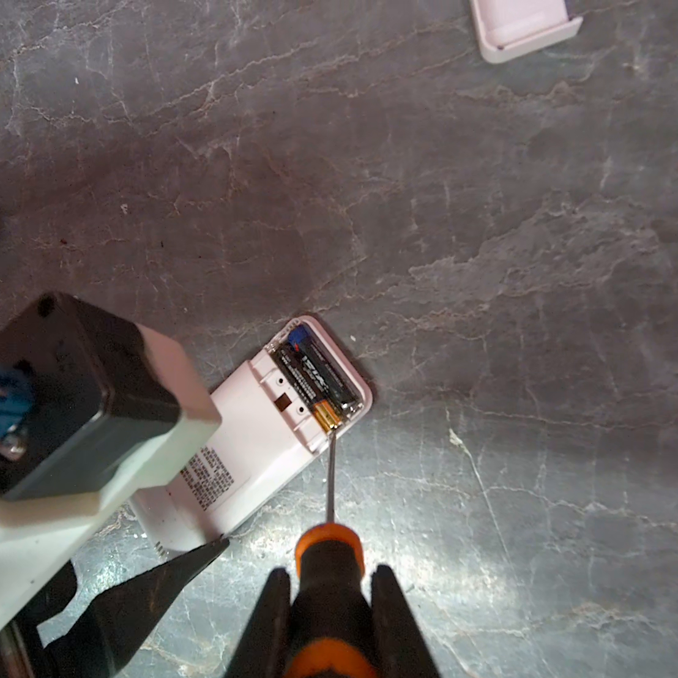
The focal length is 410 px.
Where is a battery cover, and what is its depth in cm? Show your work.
Position in the image: (522, 28)
Edges: (475, 32), (577, 32)
Span in the image = 577 - 475 = 102 px
True span ≈ 4.0 cm
Distance from the camera = focal length * true span / span in the image = 410 * 4.0 / 102 = 16.1 cm
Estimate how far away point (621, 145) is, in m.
0.169
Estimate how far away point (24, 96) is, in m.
0.251
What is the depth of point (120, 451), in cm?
9.2
